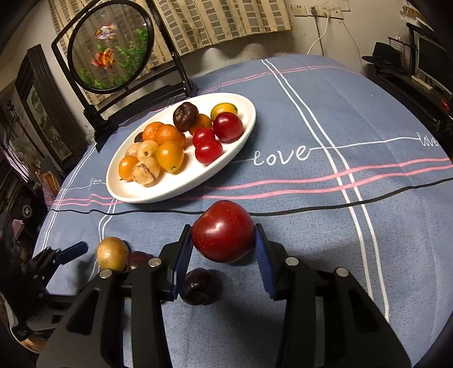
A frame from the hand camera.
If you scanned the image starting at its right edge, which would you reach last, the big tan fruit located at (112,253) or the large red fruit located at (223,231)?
the big tan fruit
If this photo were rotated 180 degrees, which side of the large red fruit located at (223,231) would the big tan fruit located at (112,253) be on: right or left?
right
